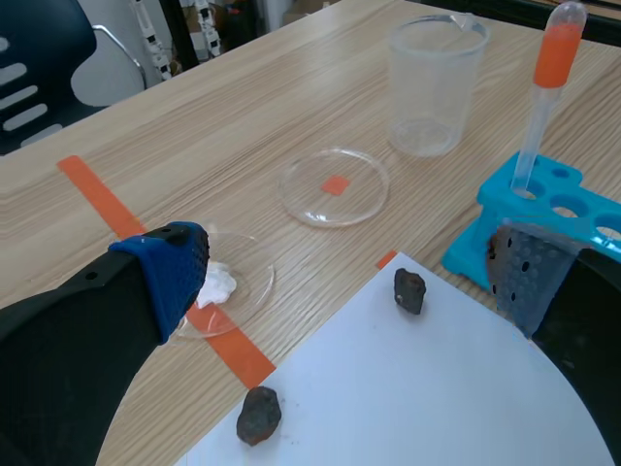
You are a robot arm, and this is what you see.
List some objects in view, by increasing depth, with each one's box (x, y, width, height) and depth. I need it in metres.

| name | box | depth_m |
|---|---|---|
| plastic pipette | [511, 2, 76, 195] | 0.136 |
| dark rock | [237, 386, 44, 60] | 0.188 |
| blue test tube rack | [442, 153, 179, 136] | 0.199 |
| white paper sheet | [177, 254, 436, 212] | 0.209 |
| dark rock | [394, 268, 32, 47] | 0.229 |
| orange tape strip | [57, 156, 219, 232] | 0.234 |
| white cotton ball | [197, 260, 40, 48] | 0.250 |
| clear plastic beaker | [388, 14, 102, 142] | 0.269 |
| clear petri dish | [176, 231, 99, 107] | 0.277 |
| clear petri dish | [278, 148, 111, 79] | 0.322 |
| orange tape strip | [321, 176, 29, 20] | 0.322 |
| black chair | [0, 0, 147, 155] | 0.854 |

